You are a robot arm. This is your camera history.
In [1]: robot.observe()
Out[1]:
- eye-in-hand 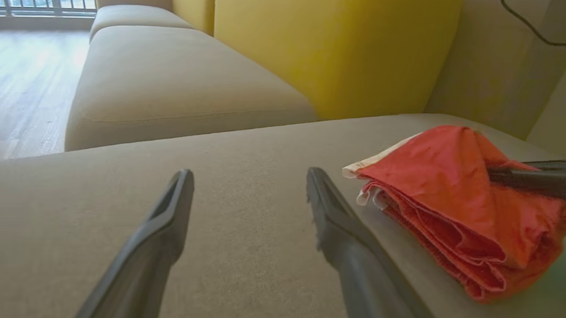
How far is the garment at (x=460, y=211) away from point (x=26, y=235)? Around 0.358 meters.
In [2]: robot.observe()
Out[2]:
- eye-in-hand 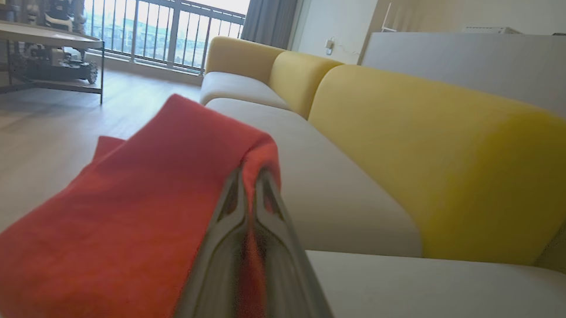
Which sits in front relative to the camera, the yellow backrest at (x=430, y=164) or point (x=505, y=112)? Point (x=505, y=112).
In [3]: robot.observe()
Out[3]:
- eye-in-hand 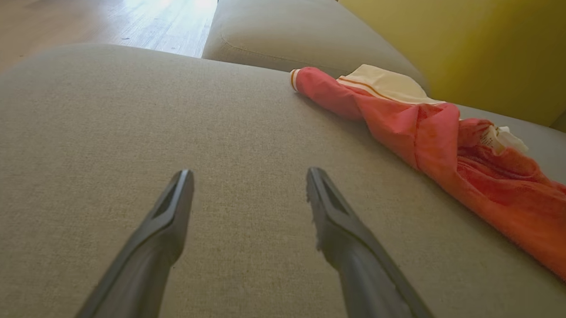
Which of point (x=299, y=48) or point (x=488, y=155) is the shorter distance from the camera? Point (x=488, y=155).
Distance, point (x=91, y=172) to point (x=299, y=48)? Around 0.558 meters.
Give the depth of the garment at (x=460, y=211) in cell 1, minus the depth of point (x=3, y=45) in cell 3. -0.723 meters.
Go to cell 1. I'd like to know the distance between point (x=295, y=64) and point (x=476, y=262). Around 0.742 meters.
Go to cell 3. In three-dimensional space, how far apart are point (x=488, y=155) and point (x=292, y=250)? Around 0.235 meters.
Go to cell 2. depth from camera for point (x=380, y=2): Around 1.808 meters.
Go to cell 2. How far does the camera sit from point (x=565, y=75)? Around 0.825 meters.
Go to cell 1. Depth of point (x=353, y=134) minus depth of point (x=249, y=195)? Around 0.185 meters.
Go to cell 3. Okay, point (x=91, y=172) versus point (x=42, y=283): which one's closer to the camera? Point (x=42, y=283).
